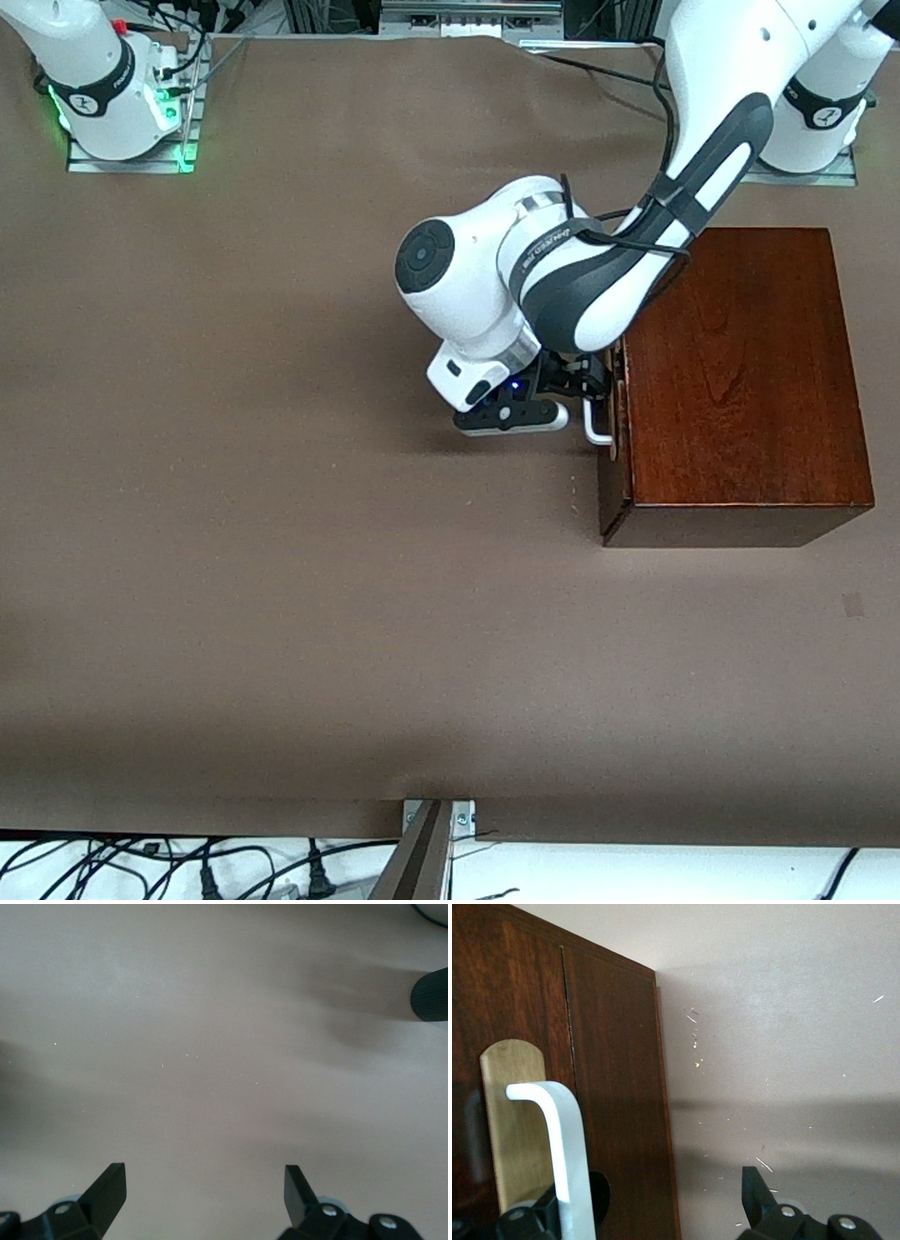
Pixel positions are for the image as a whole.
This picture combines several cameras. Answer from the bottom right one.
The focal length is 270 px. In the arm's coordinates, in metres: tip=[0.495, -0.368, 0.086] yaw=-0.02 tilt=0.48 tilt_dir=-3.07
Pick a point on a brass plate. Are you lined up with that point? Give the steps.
Brass plate: at (511, 1113)
Going straight down, the gripper lands at: (715, 1130)
Gap right in the image ≈ -0.043 m
Gap up in the image ≈ 0.050 m
Image right, in the arm's axes = (cos(yaw), sin(yaw)) = (cos(-0.02), sin(-0.02)) = (1.000, -0.020)
Image up, in the arm's axes = (-sin(yaw), cos(yaw)) = (0.020, 1.000)
Move = gap right × image right + gap up × image up = -0.043 × (1.000, -0.020) + 0.050 × (0.020, 1.000) = (-0.042, 0.051) m
Target = tip + move = (0.495, -0.368) + (-0.042, 0.051) = (0.453, -0.317) m
Distance to move = √((-0.042)² + 0.051²) = 0.066 m
Lined up (within 0.02 m)? 0.066 ≥ 0.02, so no
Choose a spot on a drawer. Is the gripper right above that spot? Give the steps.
Drawer: at (529, 1044)
Going straight down, the gripper lands at: (715, 1130)
Gap right in the image ≈ -0.048 m
Gap up in the image ≈ 0.082 m
Image right, in the arm's axes = (cos(yaw), sin(yaw)) = (cos(-0.02), sin(-0.02)) = (1.000, -0.020)
Image up, in the arm's axes = (-sin(yaw), cos(yaw)) = (0.020, 1.000)
Move = gap right × image right + gap up × image up = -0.048 × (1.000, -0.020) + 0.082 × (0.020, 1.000) = (-0.046, 0.083) m
Target = tip + move = (0.495, -0.368) + (-0.046, 0.083) = (0.449, -0.285) m
Distance to move = √((-0.046)² + 0.083²) = 0.095 m
Lined up (within 0.02 m)? 0.095 ≥ 0.02, so no
